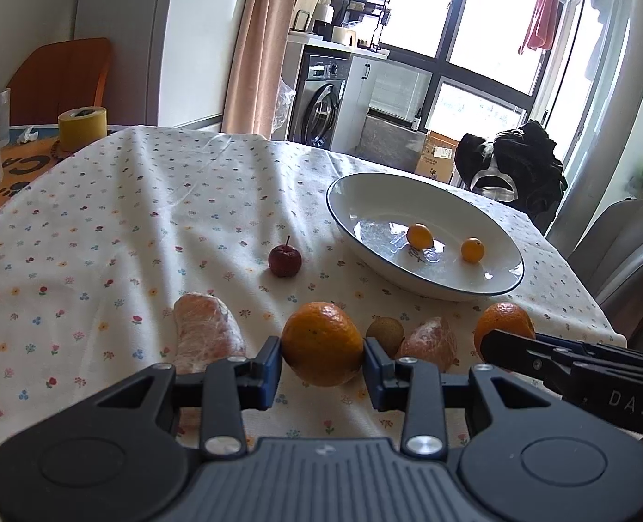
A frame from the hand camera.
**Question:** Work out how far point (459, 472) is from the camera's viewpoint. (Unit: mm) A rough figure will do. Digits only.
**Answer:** 50

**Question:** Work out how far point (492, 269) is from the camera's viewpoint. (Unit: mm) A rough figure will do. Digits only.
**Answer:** 320

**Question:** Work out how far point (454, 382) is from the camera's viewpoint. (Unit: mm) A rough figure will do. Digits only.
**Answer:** 93

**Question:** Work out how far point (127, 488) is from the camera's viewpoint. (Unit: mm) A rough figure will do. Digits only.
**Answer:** 42

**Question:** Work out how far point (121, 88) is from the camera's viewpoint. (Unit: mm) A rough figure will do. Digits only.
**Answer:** 819

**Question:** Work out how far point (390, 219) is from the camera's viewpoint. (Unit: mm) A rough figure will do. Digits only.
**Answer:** 367

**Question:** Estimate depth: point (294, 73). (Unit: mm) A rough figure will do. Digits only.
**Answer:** 1443

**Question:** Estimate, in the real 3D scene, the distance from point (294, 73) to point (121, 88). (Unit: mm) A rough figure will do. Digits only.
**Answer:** 865

